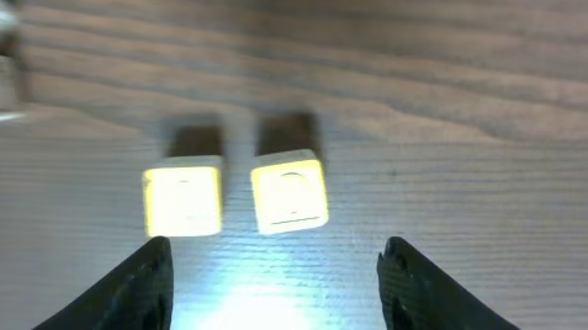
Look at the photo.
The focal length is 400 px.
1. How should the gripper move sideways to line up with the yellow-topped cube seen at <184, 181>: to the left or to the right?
left
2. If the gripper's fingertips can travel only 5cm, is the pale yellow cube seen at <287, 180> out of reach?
Yep
